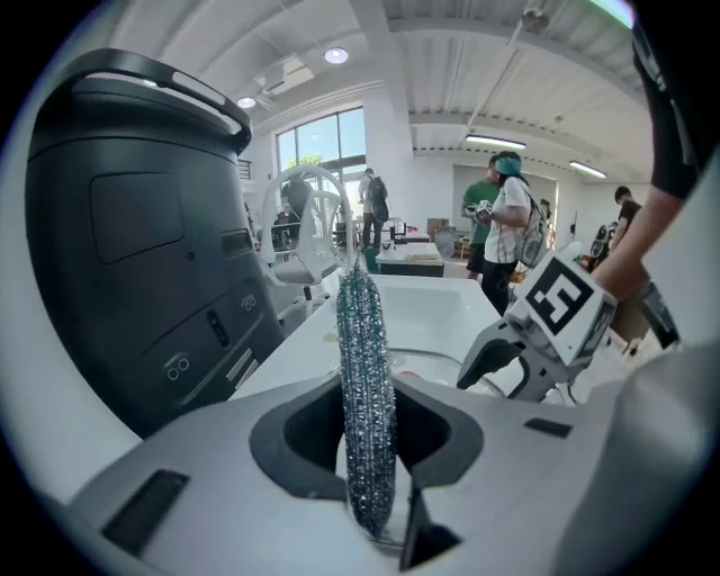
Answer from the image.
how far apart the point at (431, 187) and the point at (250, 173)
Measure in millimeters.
Looks like 6172 mm.
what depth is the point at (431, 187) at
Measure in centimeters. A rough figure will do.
The camera is 395 cm from the point at (431, 187).
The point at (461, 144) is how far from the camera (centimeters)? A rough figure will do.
Depth: 307 cm.
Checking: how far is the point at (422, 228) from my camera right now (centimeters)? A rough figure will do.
Somewhere near 440 cm.
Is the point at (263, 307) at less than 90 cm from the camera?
Yes
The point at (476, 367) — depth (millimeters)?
183 mm.
